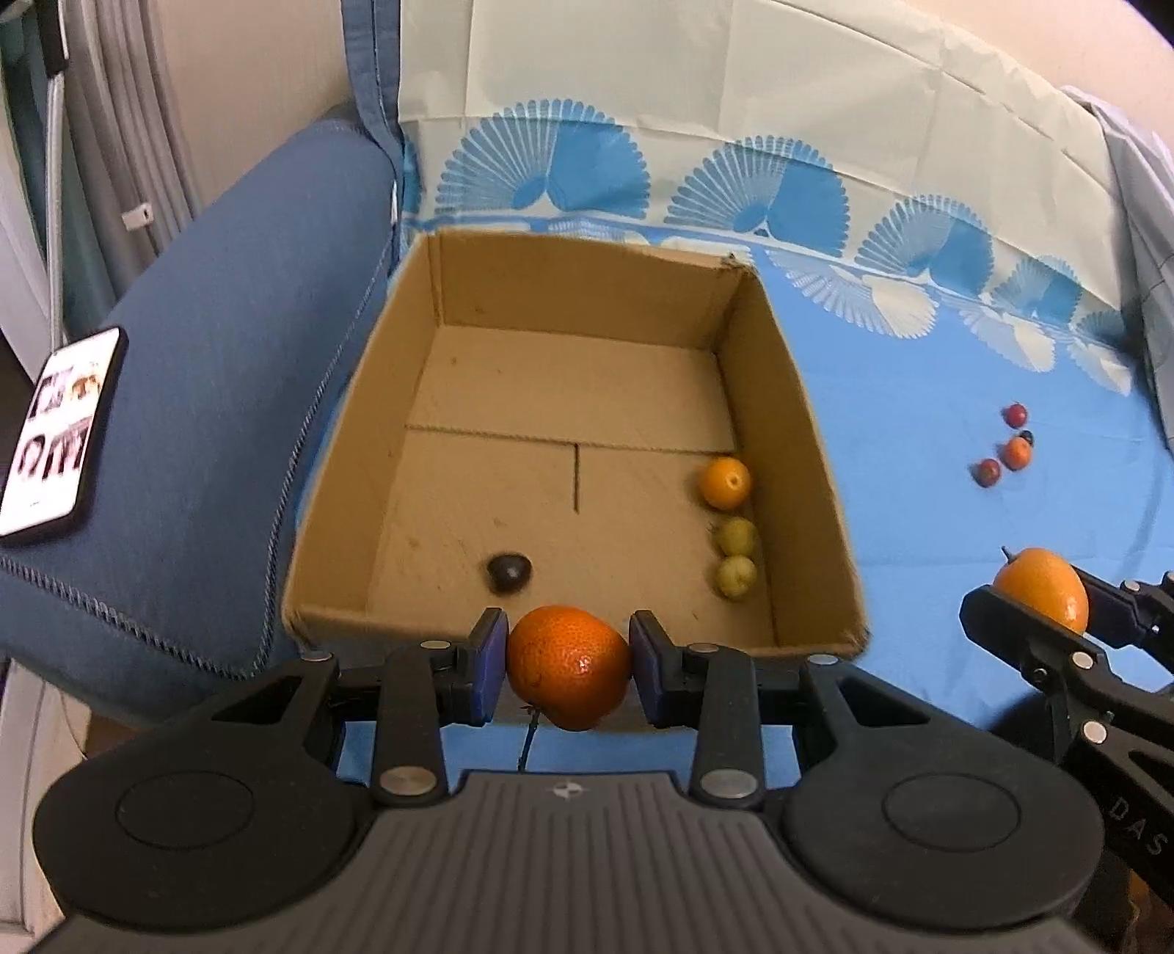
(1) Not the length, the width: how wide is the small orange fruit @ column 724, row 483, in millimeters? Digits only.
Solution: 40
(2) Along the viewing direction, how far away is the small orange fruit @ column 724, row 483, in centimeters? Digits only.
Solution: 37.3
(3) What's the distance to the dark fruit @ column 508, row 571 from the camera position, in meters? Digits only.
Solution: 0.331
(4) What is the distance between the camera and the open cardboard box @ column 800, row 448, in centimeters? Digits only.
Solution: 32.8
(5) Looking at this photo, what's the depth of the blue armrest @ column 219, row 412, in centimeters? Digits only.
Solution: 29.0
